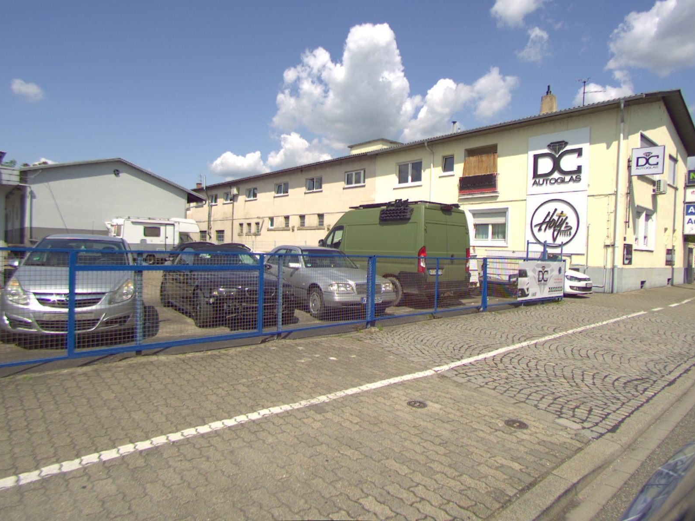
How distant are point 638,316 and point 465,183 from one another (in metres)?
12.4

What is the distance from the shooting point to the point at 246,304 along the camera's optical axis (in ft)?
21.8

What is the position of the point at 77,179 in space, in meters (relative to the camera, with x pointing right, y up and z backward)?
(-18.75, 5.36, -28.90)

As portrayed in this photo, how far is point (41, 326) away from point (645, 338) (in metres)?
9.44

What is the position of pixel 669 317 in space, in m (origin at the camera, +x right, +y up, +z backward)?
(7.74, -1.32, -10.84)

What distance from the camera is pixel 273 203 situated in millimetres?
35020

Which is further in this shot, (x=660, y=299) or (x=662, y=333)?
(x=660, y=299)

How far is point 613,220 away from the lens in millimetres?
17515

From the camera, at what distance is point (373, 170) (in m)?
26.9

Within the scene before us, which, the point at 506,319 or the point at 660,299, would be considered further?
the point at 660,299

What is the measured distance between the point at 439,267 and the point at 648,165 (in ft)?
41.6

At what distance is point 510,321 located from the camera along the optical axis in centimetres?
900

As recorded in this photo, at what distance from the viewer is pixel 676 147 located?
22.0 m

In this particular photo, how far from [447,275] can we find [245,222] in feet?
98.7

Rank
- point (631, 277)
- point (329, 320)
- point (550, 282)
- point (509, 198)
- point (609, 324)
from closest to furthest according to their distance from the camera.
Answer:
point (329, 320), point (609, 324), point (550, 282), point (631, 277), point (509, 198)

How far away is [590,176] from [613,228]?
223cm

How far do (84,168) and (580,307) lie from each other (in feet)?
102

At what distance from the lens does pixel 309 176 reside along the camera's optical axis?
3159 centimetres

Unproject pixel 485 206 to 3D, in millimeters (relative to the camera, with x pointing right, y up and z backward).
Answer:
(6706, 2544, -21373)

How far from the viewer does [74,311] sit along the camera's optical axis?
4466mm

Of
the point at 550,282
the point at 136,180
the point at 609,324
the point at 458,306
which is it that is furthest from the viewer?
the point at 136,180

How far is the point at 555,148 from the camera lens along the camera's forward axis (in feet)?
62.5

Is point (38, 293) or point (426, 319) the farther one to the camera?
point (426, 319)
